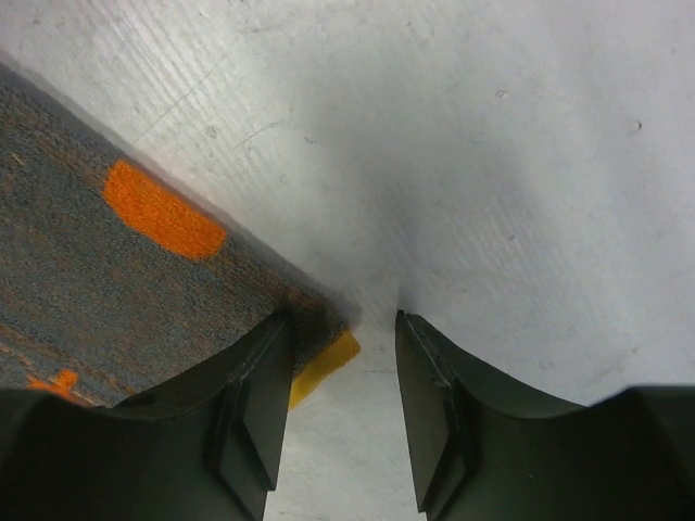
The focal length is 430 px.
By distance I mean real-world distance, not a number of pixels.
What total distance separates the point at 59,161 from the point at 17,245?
35 millimetres

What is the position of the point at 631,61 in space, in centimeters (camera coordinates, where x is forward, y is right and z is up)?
(10.9, 7.4, 5.1)

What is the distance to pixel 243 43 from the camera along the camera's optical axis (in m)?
0.11

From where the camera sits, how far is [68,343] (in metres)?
0.16

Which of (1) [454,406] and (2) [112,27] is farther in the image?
(2) [112,27]

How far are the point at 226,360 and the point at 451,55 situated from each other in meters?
0.09

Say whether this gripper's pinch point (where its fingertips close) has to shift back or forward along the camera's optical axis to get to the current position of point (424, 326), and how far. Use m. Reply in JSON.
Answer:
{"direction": "back", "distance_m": 0.027}

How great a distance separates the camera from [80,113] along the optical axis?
12.3cm

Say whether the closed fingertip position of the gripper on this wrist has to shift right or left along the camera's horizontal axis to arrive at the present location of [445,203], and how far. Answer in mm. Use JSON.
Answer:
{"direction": "right", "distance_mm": 33}

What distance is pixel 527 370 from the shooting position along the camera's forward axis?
0.516 feet

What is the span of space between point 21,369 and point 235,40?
15.0 centimetres

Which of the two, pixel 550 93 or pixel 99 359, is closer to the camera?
pixel 550 93

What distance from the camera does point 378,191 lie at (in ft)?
0.42

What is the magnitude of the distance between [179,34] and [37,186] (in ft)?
0.22

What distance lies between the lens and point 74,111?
12.3cm

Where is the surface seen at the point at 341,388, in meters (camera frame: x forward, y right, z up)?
(0.167, -0.001, -0.050)

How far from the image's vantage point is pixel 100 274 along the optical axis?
14.5 centimetres

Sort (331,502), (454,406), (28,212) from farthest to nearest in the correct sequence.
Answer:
(331,502)
(28,212)
(454,406)

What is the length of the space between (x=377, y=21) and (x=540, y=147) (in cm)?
5.6

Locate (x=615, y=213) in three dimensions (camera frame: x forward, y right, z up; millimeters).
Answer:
(128, 81, 14)

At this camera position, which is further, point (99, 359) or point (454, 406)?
point (99, 359)

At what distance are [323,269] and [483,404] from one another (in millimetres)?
85

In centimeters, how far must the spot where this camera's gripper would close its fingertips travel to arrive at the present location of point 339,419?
5.3

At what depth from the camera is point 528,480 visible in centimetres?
5.3

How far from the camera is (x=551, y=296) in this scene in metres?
0.14

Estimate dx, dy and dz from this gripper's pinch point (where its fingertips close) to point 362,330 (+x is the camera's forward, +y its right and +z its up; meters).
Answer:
(0.004, 0.009, -0.007)

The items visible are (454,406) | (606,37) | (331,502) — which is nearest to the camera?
(454,406)
